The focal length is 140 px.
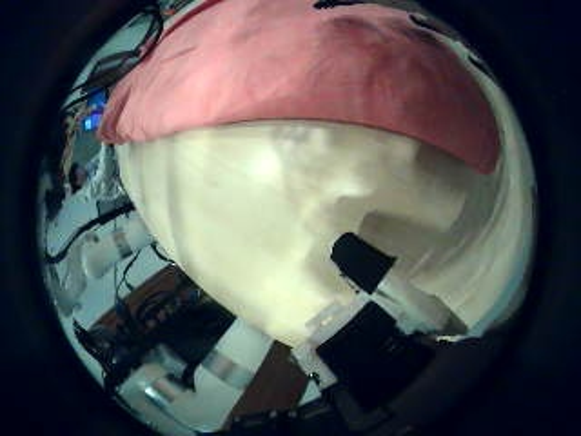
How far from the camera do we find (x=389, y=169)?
6.1 centimetres

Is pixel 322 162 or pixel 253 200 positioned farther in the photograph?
pixel 253 200

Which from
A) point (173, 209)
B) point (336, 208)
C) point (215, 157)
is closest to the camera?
point (336, 208)

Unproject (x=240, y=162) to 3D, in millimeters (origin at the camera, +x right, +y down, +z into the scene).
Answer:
(-33, -38, 94)

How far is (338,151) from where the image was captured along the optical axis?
0.226 ft

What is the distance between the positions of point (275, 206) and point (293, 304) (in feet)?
0.36

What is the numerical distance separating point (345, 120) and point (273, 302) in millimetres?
182

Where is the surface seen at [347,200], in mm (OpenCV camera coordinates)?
(36, -8, 77)

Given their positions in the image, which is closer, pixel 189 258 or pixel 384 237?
pixel 384 237

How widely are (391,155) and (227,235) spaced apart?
0.14 m

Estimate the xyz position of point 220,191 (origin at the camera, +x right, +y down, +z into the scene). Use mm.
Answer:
(-57, -20, 112)

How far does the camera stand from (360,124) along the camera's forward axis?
0.06 m

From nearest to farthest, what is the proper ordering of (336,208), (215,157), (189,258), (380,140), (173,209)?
(380,140) < (336,208) < (215,157) < (173,209) < (189,258)

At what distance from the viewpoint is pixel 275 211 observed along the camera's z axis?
0.322 feet

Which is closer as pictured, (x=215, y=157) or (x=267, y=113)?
(x=267, y=113)

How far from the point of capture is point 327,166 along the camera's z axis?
74mm

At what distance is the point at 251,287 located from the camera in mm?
150

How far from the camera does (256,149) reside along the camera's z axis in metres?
0.09

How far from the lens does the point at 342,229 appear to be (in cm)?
8.4

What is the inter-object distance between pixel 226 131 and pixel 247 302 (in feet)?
0.68

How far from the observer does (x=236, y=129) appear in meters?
0.09

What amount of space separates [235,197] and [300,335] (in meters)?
0.21
